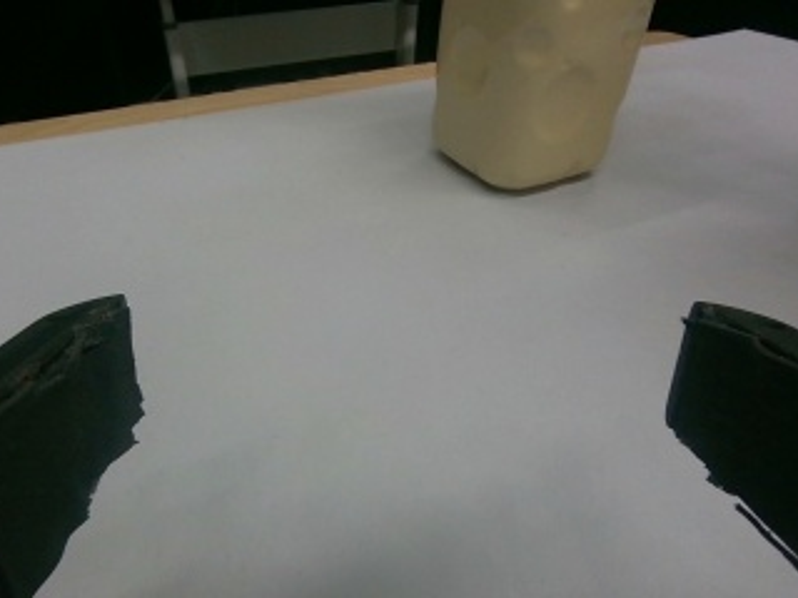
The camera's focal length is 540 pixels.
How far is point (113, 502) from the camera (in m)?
0.159
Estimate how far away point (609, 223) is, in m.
0.278
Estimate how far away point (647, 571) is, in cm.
14.4
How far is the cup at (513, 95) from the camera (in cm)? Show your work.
Actual span ≈ 9.7 cm
Edges: (437, 95), (624, 95)
Span in the image = 624 - 437 = 187 px
Depth = focal length × actual span / span in the image = 540 × 9.7 / 187 = 28.0 cm
